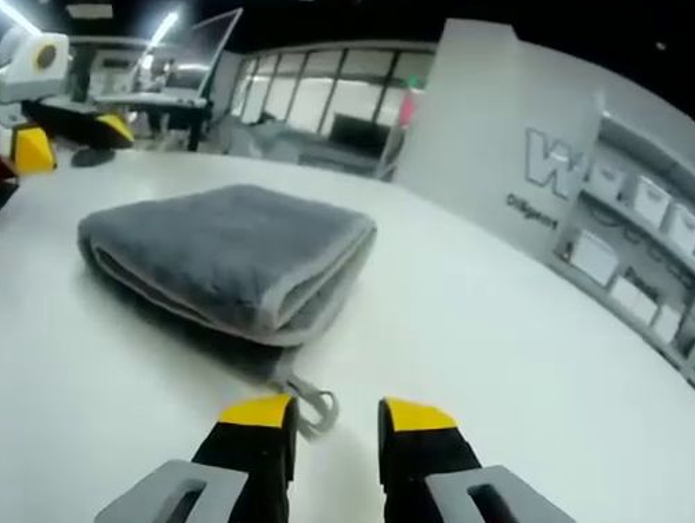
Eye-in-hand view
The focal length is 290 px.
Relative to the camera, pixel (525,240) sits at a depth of 2.4 m.
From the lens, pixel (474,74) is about 2.3 m away.
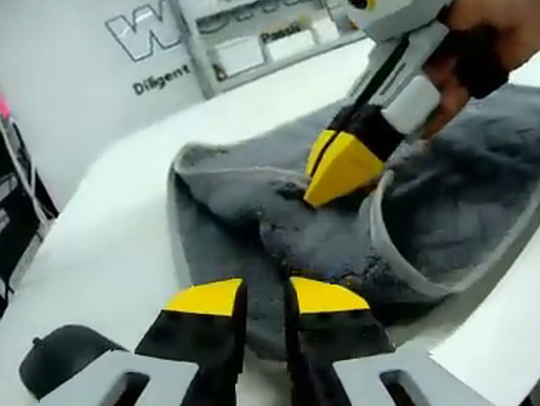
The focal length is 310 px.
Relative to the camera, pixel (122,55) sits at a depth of 2.3 m.
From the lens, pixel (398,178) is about 0.2 m away.
